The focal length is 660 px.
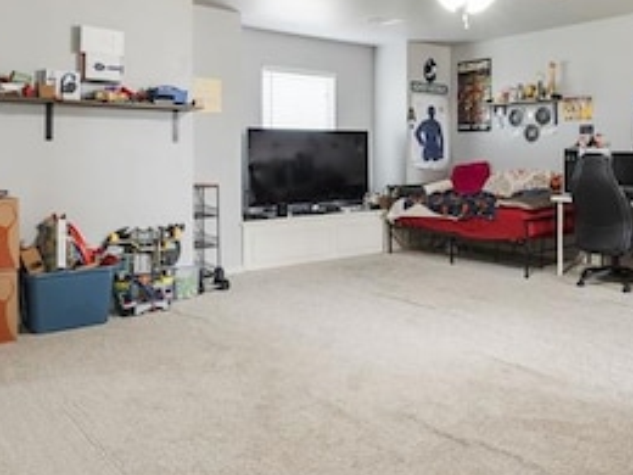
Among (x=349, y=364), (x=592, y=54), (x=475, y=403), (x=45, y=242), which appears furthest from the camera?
(x=592, y=54)

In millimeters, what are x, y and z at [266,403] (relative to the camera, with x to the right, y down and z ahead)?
(-170, 690, 3044)

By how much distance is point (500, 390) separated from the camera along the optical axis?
2.94m

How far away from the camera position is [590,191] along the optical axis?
15.5ft

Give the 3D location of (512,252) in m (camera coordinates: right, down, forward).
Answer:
(2.06, 0.16, 6.66)

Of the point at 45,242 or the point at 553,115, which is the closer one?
the point at 45,242

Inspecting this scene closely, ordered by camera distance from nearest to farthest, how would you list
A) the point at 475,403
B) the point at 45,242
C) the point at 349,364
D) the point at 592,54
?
the point at 475,403, the point at 349,364, the point at 45,242, the point at 592,54

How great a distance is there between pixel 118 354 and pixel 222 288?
167 cm

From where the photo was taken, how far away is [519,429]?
2.53 meters

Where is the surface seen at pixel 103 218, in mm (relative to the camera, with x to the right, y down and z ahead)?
(-1410, -172, 5128)

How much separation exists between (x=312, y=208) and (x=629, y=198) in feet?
10.4

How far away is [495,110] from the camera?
6.91m

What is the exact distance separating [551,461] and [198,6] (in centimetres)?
484

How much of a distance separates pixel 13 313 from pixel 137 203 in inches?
47.6

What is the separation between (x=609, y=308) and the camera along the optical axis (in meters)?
4.28

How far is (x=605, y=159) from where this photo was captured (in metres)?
4.57

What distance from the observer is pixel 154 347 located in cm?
405

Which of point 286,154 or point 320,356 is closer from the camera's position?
point 320,356

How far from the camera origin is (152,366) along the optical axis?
3.69 meters

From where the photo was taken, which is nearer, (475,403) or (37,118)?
(475,403)

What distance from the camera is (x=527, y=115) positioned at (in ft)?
21.4

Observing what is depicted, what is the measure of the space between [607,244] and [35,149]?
405 centimetres

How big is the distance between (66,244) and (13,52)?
1.27 metres
